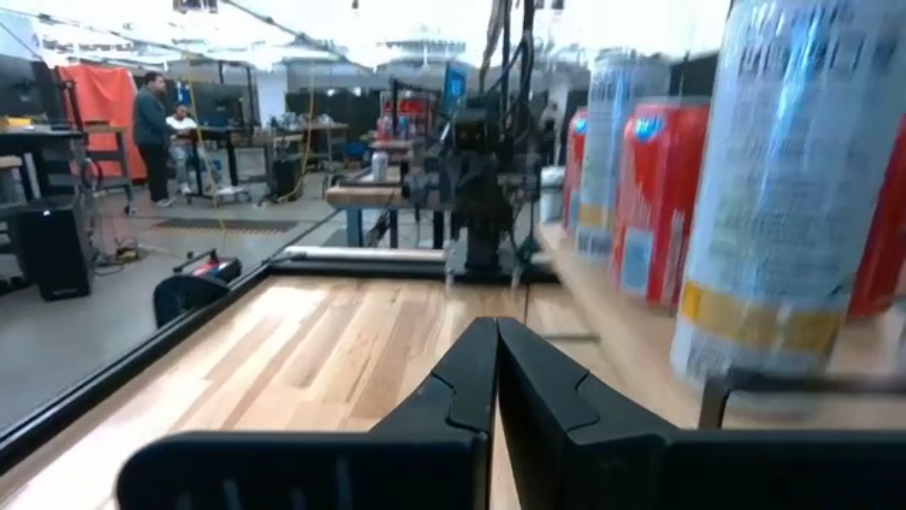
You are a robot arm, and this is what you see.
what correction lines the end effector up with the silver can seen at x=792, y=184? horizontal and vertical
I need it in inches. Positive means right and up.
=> (+4.1, +1.0)
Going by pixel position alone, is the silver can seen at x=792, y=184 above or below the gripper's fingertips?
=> above
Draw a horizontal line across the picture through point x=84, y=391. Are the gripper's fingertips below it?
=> no
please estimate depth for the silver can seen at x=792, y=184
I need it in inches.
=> 6.0
